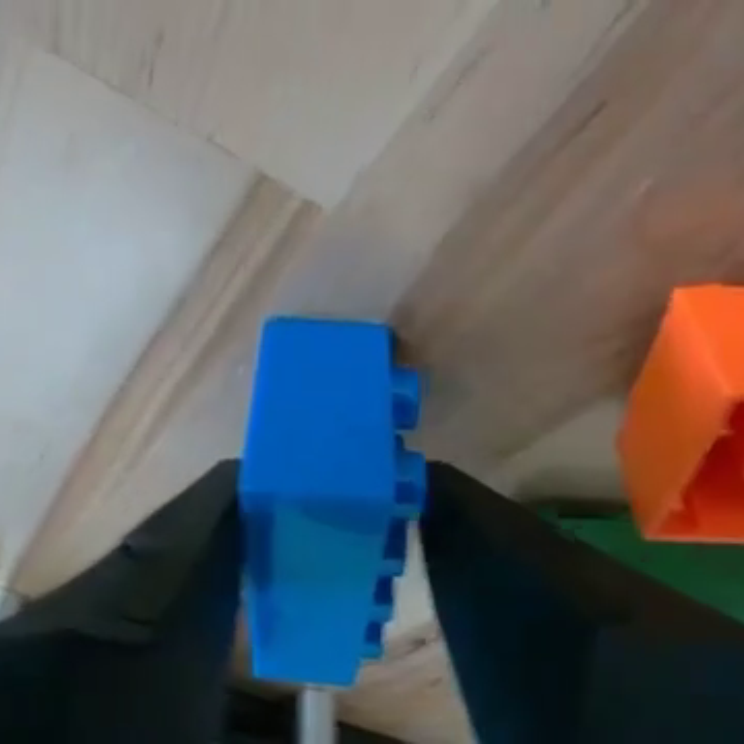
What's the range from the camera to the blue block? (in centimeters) about 8.7 centimeters
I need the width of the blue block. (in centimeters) about 2.3 centimeters
